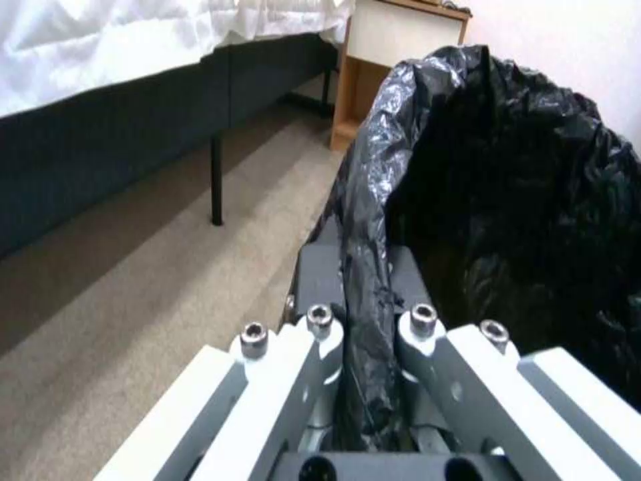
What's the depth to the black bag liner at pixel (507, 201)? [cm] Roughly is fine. 19 centimetres
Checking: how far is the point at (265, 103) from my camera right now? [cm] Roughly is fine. 87 centimetres
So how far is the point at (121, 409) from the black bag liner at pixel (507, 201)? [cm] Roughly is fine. 50 centimetres
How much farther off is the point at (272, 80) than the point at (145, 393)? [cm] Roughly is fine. 40 centimetres
